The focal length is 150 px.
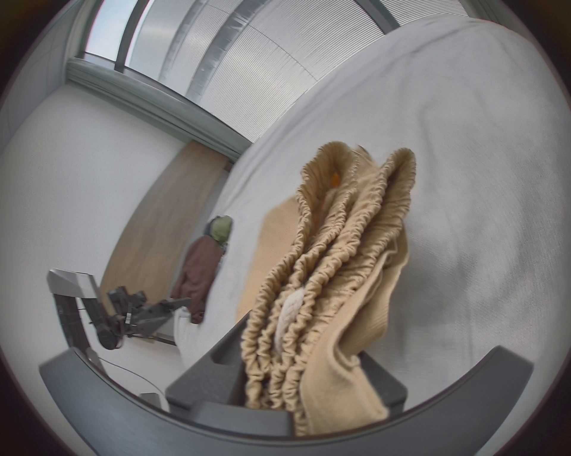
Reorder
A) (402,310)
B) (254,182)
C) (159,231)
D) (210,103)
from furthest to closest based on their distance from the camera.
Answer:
(210,103), (159,231), (254,182), (402,310)

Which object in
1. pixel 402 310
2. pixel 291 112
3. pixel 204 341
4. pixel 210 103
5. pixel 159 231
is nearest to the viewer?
pixel 402 310

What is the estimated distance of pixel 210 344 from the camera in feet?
0.978

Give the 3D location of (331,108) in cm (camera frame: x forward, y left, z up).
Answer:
(33.9, -12.5, 32.2)

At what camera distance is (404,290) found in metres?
0.098

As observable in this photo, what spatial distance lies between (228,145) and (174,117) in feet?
1.740

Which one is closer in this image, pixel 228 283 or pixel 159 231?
pixel 228 283

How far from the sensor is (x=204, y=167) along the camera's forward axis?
1.130m

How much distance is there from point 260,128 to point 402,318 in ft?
4.589

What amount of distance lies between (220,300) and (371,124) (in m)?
0.486

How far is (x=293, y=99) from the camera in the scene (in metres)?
0.916

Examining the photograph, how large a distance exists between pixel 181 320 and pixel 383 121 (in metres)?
0.985

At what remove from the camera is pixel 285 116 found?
73.7 centimetres

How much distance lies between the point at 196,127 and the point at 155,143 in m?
0.382

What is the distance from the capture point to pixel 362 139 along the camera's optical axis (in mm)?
201

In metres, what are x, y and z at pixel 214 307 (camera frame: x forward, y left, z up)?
(0.360, 0.186, -0.211)

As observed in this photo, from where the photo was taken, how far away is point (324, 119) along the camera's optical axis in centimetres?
33.6

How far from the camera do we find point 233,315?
28.0cm

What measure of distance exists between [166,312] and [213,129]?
1.299m

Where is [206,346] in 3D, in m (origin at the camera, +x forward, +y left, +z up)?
(0.305, 0.198, -0.299)

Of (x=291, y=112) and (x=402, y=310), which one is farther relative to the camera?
(x=291, y=112)

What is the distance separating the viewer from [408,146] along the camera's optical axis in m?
0.134

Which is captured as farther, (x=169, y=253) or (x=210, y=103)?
(x=210, y=103)
